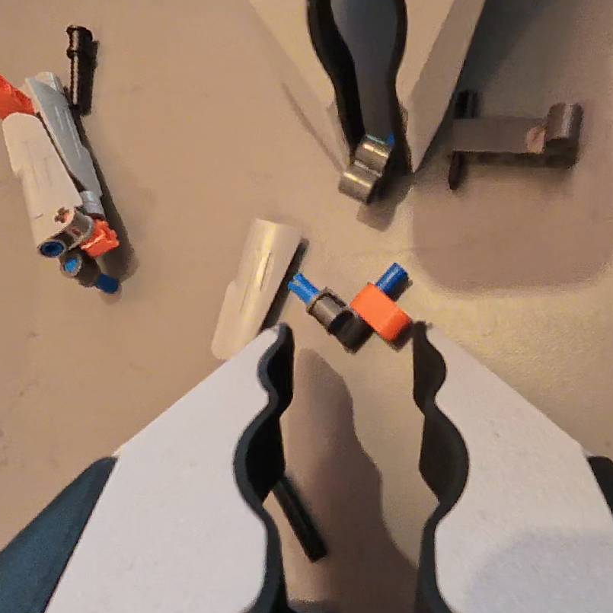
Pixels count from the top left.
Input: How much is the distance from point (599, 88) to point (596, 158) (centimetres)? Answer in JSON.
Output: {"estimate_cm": 1.7}
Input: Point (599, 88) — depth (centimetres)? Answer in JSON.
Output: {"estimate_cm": 15.2}
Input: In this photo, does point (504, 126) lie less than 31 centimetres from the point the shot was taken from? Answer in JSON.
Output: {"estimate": true}
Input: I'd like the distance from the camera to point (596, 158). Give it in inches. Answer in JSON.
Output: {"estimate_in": 5.8}
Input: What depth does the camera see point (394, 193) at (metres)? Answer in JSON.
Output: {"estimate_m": 0.165}
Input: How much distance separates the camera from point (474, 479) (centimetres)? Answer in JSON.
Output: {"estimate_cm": 8.5}
